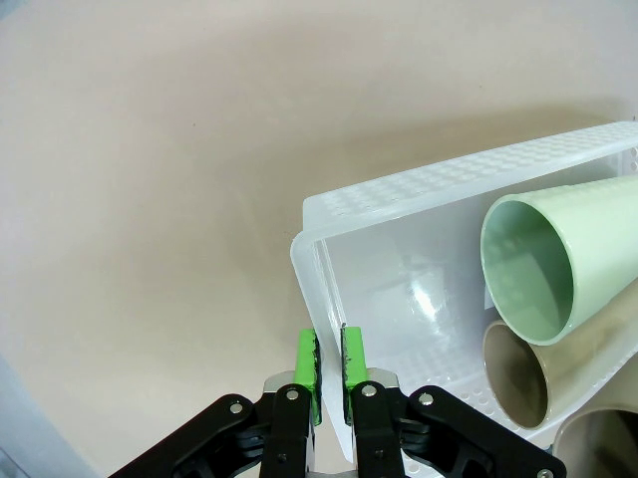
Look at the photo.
sensor-to-surface at (96, 168) distance (centimeters): 21.7
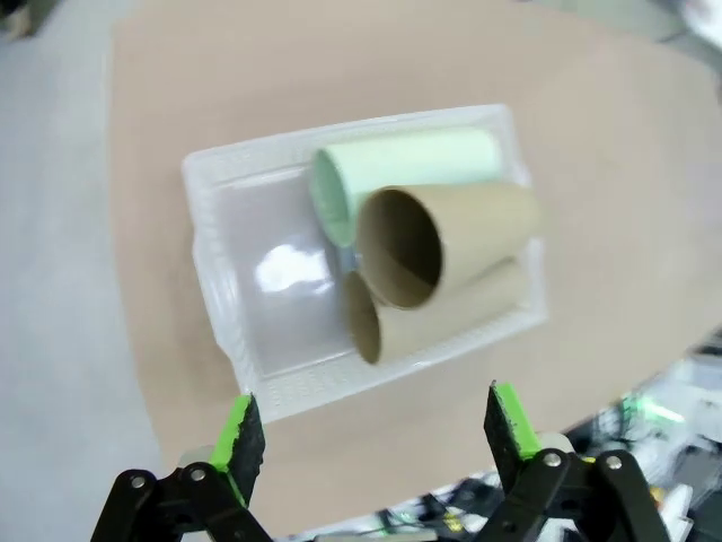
sensor-to-mint cup at (412, 160) distance (centimeters): 32.5
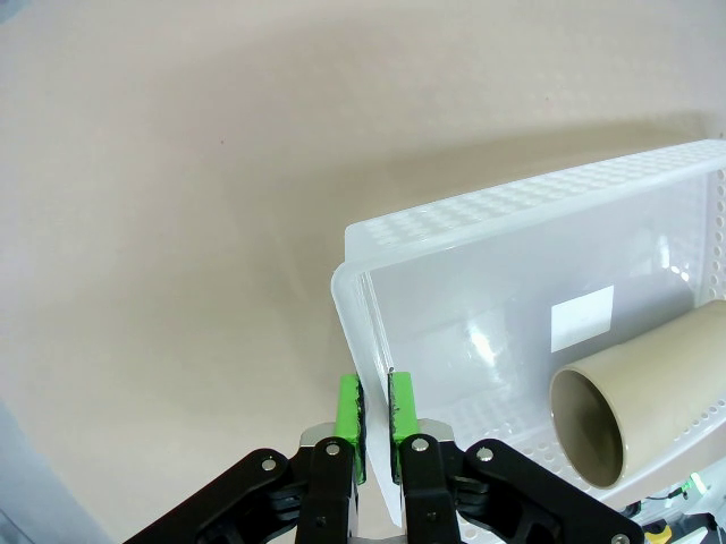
sensor-to-surface at (209, 111) distance (centimeters): 20.2
